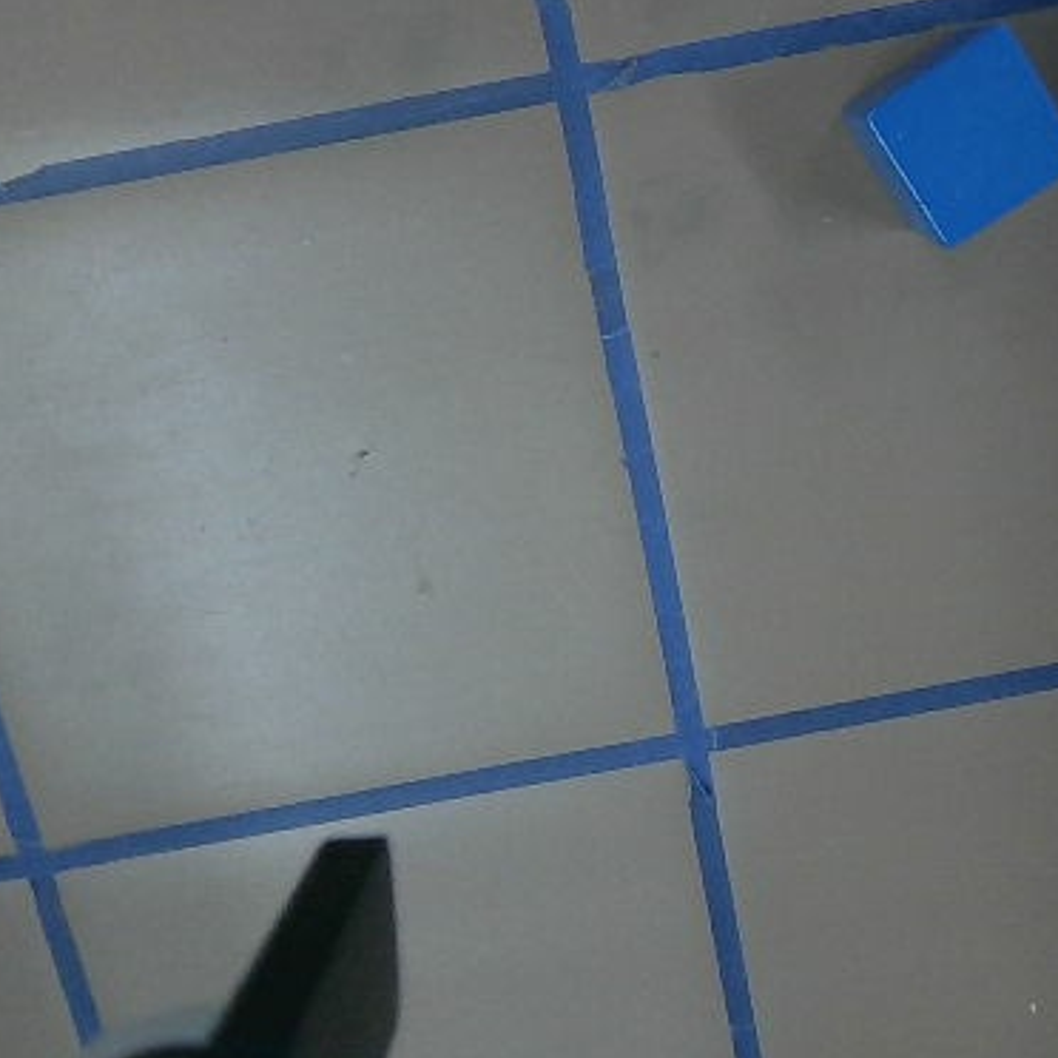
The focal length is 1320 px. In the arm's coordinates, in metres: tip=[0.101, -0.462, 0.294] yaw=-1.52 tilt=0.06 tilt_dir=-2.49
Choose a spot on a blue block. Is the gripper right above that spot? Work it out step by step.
Blue block: pixel (962, 132)
Going straight down, the gripper lands at: (697, 413)
Gap right in the picture ≈ 0.079 m
Gap up in the picture ≈ 0.091 m
Picture right, in the arm's axes = (cos(yaw), sin(yaw)) = (cos(-1.52), sin(-1.52)) = (0.051, -0.999)
Picture up, in the arm's axes = (-sin(yaw), cos(yaw)) = (0.999, 0.051)
Move = gap right * picture right + gap up * picture up = 0.079 * (0.051, -0.999) + 0.091 * (0.999, 0.051) = (0.095, -0.074) m
Goal = tip + move = (0.101, -0.462) + (0.095, -0.074) = (0.196, -0.536) m
Distance to move = sqrt(0.095^2 + (-0.074)^2) = 0.120 m
Lined up (within 0.02 m)? 0.120 >= 0.02, so no
